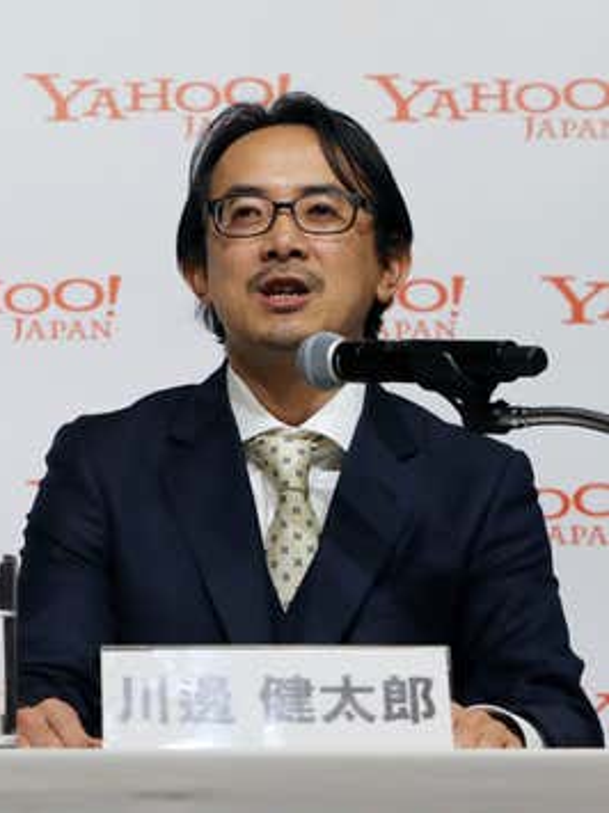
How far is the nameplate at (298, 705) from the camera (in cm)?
373.7
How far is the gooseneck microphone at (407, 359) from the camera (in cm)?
394.8
